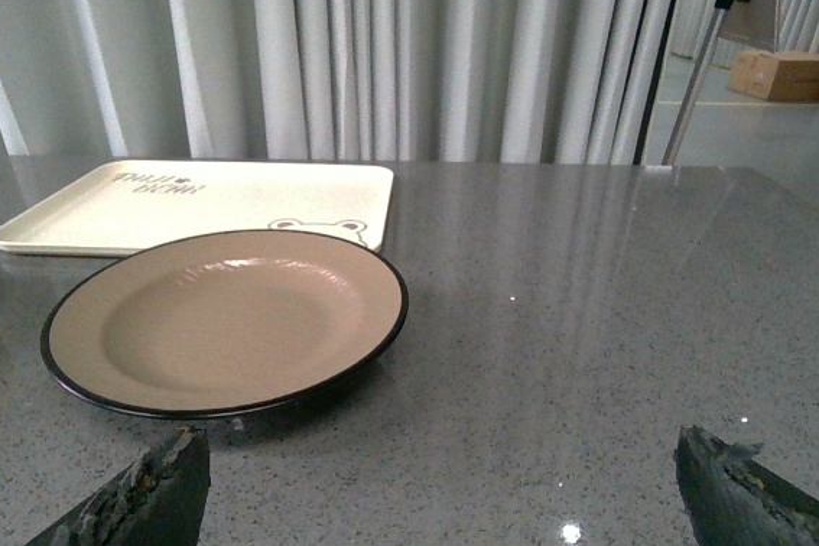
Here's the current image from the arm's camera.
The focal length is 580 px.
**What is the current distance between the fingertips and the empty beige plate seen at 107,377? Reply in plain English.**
The distance separating the empty beige plate seen at 107,377 from the fingertips is 26.7 centimeters.

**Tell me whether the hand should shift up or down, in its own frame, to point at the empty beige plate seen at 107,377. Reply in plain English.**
To aim directly at the empty beige plate seen at 107,377, the end effector must shift, in its own frame, down.

